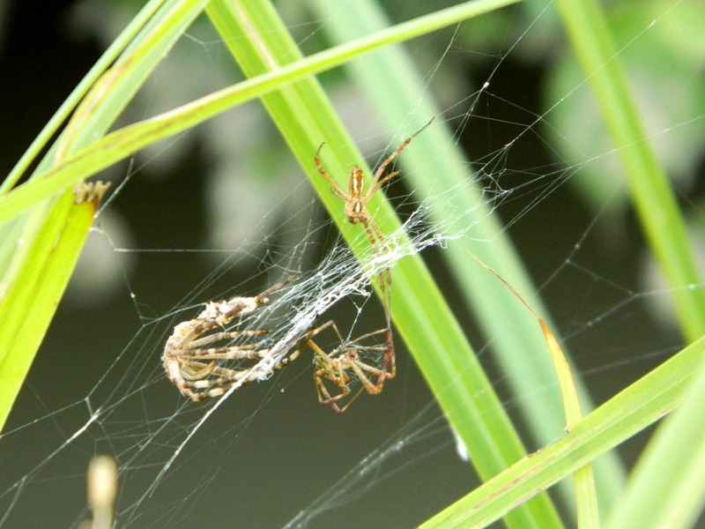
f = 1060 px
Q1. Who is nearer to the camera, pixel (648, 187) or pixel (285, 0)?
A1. pixel (648, 187)

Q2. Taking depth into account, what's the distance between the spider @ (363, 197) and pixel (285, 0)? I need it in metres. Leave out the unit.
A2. 0.055

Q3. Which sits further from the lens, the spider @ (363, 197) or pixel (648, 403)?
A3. spider @ (363, 197)

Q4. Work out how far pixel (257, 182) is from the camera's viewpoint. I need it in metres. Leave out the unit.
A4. 0.194

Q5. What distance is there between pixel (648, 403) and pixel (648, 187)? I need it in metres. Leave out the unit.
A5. 0.034

